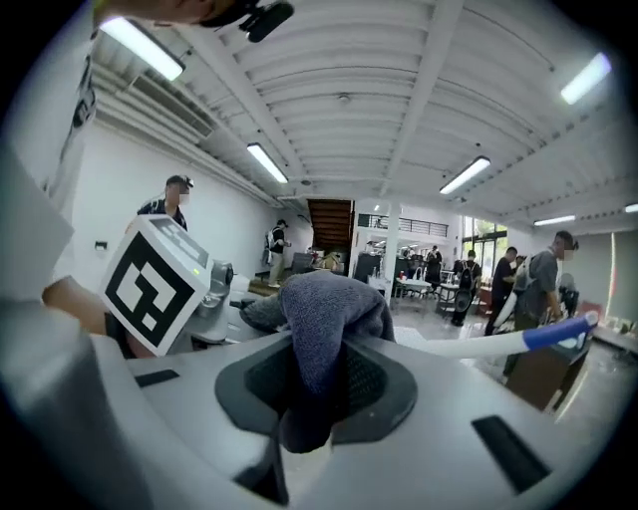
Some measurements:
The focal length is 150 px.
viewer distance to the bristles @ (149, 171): Not found
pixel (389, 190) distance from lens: 3.23 meters
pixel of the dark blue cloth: (325, 313)
